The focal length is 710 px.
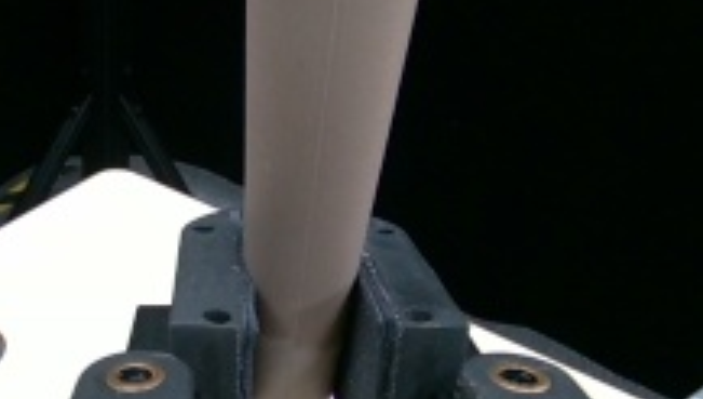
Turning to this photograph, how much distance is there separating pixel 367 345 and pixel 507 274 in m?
1.255

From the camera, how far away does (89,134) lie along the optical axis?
1.488 m

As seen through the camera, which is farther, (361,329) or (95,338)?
(95,338)

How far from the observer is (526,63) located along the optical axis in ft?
3.806

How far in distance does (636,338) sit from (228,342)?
1.291 m

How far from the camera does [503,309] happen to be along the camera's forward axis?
1.339 meters

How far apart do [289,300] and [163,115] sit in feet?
4.976

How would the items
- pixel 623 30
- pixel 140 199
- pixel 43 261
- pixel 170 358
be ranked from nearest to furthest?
pixel 170 358 < pixel 43 261 < pixel 140 199 < pixel 623 30

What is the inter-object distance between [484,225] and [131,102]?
763 millimetres

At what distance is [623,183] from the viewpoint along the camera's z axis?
3.820 feet

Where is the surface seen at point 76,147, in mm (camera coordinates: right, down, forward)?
(-608, -118, 1501)

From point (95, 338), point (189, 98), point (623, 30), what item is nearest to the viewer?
point (95, 338)

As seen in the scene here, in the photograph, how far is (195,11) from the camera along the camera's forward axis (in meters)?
1.396

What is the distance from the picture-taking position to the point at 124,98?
1458 millimetres

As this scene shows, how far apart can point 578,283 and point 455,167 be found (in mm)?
287

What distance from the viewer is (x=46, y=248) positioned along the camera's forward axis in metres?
0.525

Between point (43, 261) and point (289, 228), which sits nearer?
point (289, 228)

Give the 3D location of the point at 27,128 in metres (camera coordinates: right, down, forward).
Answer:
(-0.685, -0.155, 1.425)

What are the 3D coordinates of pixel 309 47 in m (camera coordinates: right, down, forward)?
(-0.005, -0.015, 0.074)

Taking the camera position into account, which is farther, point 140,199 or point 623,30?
point 623,30

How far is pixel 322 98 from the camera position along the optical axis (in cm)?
7.7

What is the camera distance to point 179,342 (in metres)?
0.079

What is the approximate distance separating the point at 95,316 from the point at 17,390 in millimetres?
83
